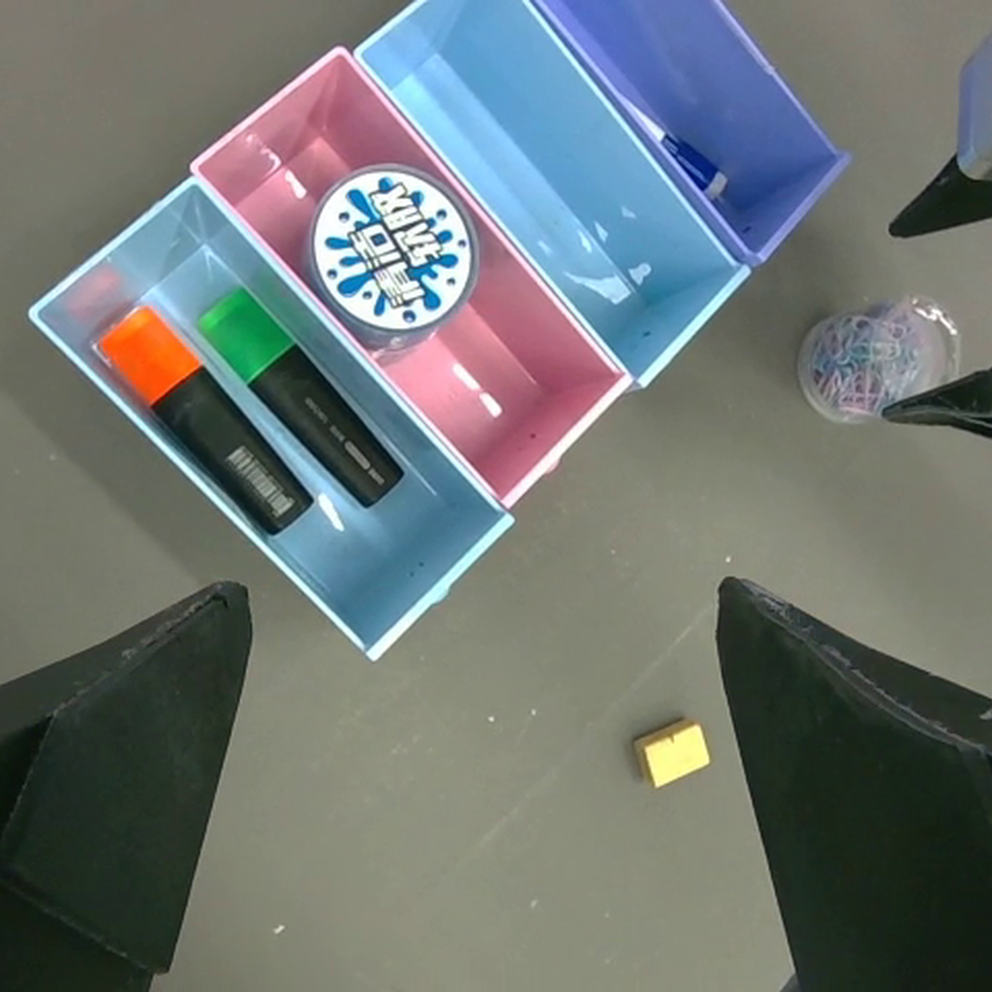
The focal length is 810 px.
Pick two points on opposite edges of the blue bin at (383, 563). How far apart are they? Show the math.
True span ≈ 16.7 cm
Edge pixels: (110, 246), (447, 590)
Apparent span = √((447 − 110)² + (590 − 246)²) = 482 px
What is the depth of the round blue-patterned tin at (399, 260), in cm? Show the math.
True span ≈ 6.1 cm
Edge pixels: (333, 188), (449, 315)
Apparent span = √((449 − 333)² + (315 − 188)²) = 172 px
Depth = focal length × true span / apparent span = 810 × 6.1 / 172 = 28.7 cm
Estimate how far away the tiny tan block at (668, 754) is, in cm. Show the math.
True span ≈ 3.5 cm
Edge pixels: (640, 766), (703, 740)
Apparent span = √((703 − 640)² + (766 − 740)²) = 68 px
Depth = focal length × true span / apparent span = 810 × 3.5 / 68 = 41.7 cm
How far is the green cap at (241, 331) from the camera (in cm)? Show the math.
True span ≈ 3.1 cm
Edge pixels: (218, 305), (269, 362)
Apparent span = √((269 − 218)² + (362 − 305)²) = 76 px
Depth = focal length × true span / apparent span = 810 × 3.1 / 76 = 33.0 cm
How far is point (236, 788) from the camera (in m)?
0.347
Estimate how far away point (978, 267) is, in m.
0.475
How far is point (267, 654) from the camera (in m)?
0.352
